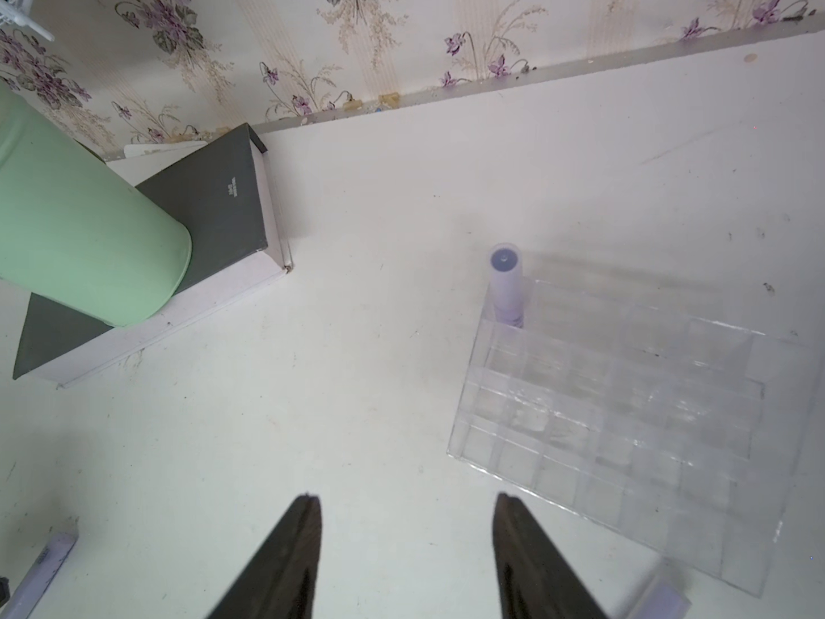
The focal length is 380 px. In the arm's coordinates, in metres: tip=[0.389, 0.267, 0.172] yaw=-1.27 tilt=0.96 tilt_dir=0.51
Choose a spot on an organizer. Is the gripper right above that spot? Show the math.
Organizer: pixel (636, 411)
Where the gripper would land: (479, 511)
Error right in the picture ≈ 0.101 m
Error up in the picture ≈ 0.052 m
Picture right, in the arm's axes = (cos(yaw), sin(yaw)) = (cos(-1.27), sin(-1.27)) = (0.296, -0.955)
Picture up, in the arm's axes = (-sin(yaw), cos(yaw)) = (0.955, 0.296)
Move = error right × picture right + error up × picture up = 0.101 × (0.296, -0.955) + 0.052 × (0.955, 0.296) = (0.080, -0.081) m
New position = tip + move = (0.389, 0.267) + (0.080, -0.081) = (0.469, 0.186) m
Distance to move = √(0.080² + (-0.081)²) = 0.114 m
Lined up (within 0.02 m)? 0.114 ≥ 0.02, so no
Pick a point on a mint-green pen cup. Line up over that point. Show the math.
Mint-green pen cup: pixel (12, 200)
Where the gripper would land: (479, 511)
Error right in the picture ≈ -0.248 m
Error up in the picture ≈ 0.153 m
Picture right, in the arm's axes = (cos(yaw), sin(yaw)) = (cos(-1.27), sin(-1.27)) = (0.296, -0.955)
Picture up, in the arm's axes = (-sin(yaw), cos(yaw)) = (0.955, 0.296)
Move = error right × picture right + error up × picture up = -0.248 × (0.296, -0.955) + 0.153 × (0.955, 0.296) = (0.073, 0.282) m
New position = tip + move = (0.389, 0.267) + (0.073, 0.282) = (0.462, 0.549) m
Distance to move = √(0.073² + 0.282²) = 0.291 m
Already lined up (within 0.02 m)? 0.291 ≥ 0.02, so no
